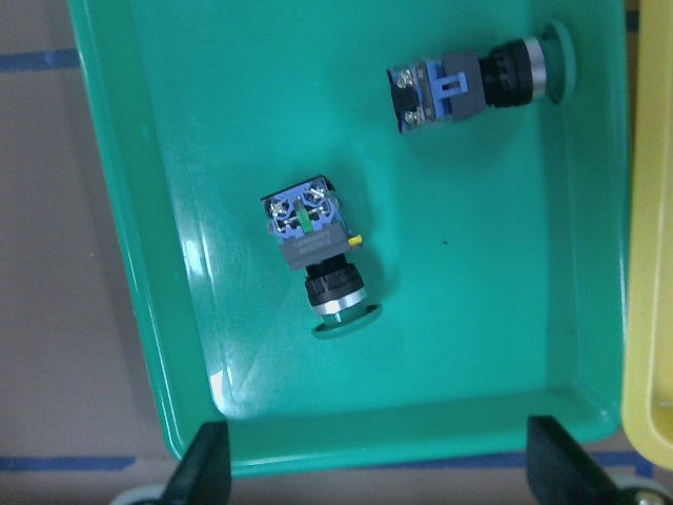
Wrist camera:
**Depth of the spot at <305, 33> from the viewer (inches)?**
Its depth is about 9.7in.

**How far away from the viewer does the spot at <120, 132> sit (inches)?**
Approximately 9.5in.

**Range to the spot at <251, 219> (inches)?**
Around 10.4in.

**From the camera, how far is the spot at <86, 34> (inches)?**
Roughly 8.9in from the viewpoint.

**Please tell me the depth of the spot at <155, 88> as seen from the camera. (Unit: inches)**
10.0in or so.

**please estimate depth for the spot at <170, 165>
(Unit: inches)**
I'd say 10.2in.

